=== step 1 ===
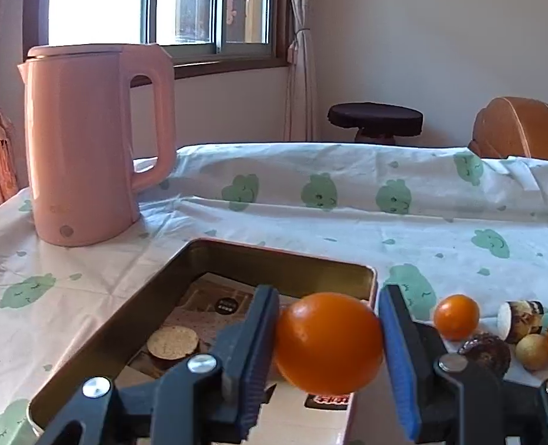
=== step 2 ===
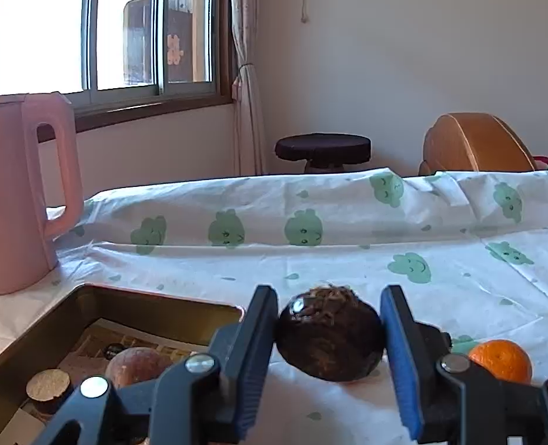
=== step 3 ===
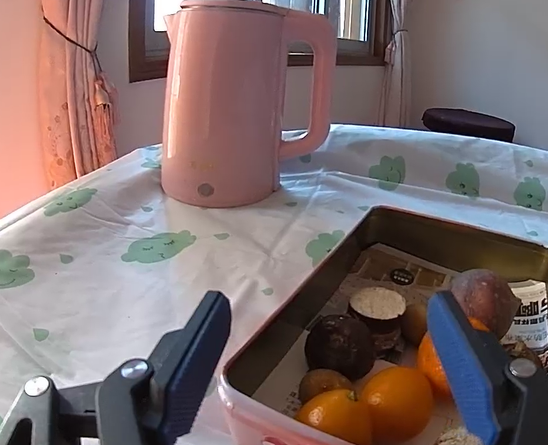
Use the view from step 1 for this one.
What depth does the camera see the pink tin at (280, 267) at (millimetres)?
276 mm
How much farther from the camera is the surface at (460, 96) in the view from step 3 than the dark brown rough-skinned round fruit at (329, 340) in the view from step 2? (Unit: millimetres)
2082 mm
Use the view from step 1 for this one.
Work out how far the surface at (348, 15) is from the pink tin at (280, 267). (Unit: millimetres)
2519 mm
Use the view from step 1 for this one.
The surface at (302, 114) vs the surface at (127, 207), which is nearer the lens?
the surface at (127, 207)
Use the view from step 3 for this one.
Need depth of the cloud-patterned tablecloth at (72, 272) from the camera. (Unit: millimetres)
255 mm
